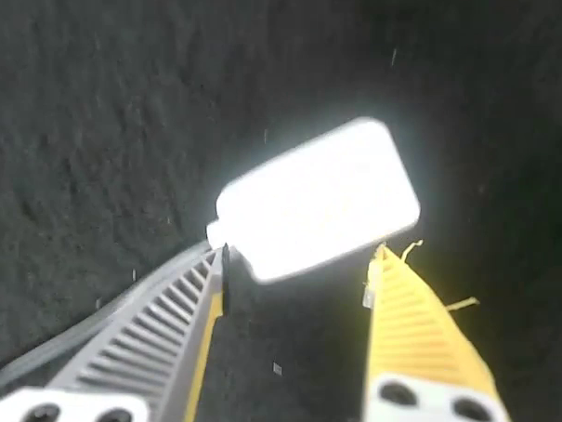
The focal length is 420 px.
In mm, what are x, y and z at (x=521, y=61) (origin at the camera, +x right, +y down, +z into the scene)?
(74, -46, 131)

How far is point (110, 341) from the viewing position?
89mm

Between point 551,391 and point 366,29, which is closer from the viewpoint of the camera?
point 366,29

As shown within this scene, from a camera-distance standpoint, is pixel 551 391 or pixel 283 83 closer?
pixel 283 83

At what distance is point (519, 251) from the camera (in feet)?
0.47

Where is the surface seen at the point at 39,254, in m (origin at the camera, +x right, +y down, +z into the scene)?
(-0.077, 0.014, 0.134)

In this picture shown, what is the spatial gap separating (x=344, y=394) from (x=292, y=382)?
19 mm

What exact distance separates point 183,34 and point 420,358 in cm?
10.7

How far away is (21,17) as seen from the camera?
12.0 centimetres

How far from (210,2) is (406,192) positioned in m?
0.08

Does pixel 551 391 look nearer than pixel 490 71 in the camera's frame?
No

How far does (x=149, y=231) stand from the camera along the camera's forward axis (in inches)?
5.34

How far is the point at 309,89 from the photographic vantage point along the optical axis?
130mm

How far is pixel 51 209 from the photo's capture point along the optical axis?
132mm

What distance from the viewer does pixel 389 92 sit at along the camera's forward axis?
0.13 metres

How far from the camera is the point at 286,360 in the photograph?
0.15 m

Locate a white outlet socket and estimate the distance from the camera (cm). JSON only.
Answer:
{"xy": [313, 203], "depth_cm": 11.4}
